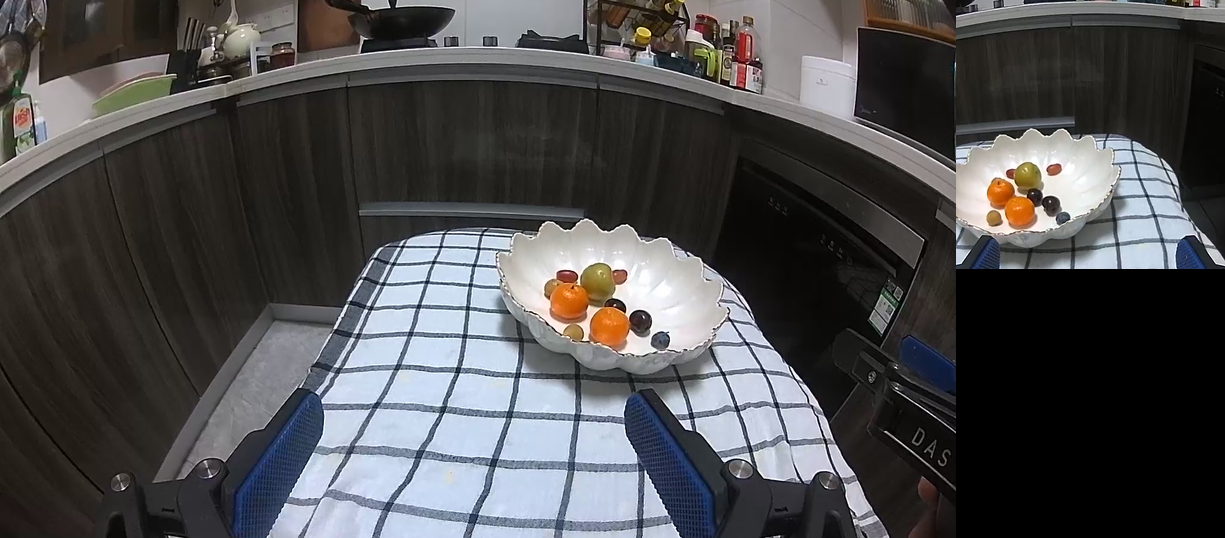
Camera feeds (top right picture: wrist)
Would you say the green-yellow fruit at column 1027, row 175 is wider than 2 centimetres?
yes
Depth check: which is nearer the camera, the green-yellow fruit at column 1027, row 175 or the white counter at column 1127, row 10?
green-yellow fruit
